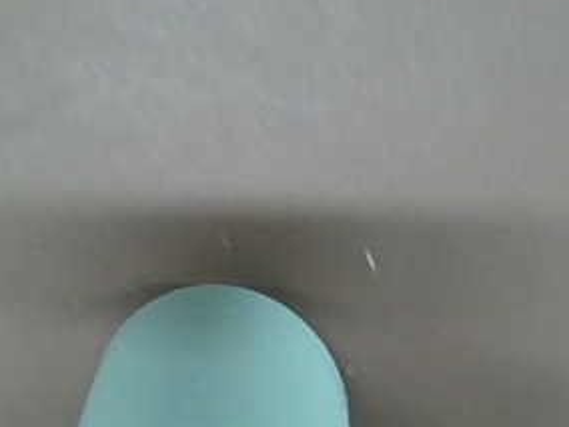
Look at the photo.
is the spot at pixel (163, 383) more distant from the lens than the spot at pixel (201, 257)
Return JSON. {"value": false}
Could you estimate how far the spot at pixel (545, 87) is from the camera, in m? Return JSON. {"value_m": 0.212}
Could you estimate how far the spot at pixel (263, 381) is from the camera, in m? Return JSON. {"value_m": 0.164}
Estimate the camera's range to the spot at pixel (211, 277). (Unit: m) Return JSON. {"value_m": 0.213}
